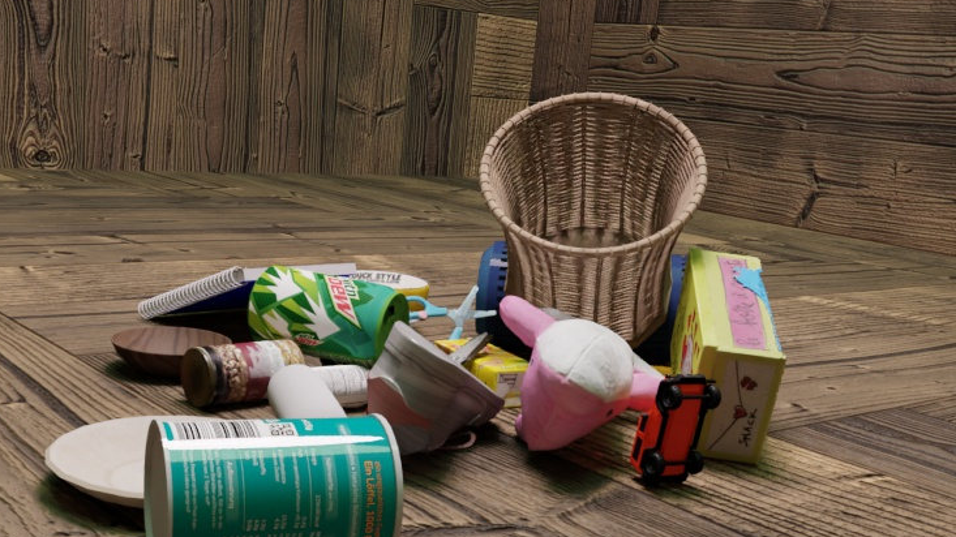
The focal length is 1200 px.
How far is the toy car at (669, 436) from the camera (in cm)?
99.0
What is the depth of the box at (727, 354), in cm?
114.5
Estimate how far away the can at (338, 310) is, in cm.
118.3
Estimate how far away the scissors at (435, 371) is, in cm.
117.5
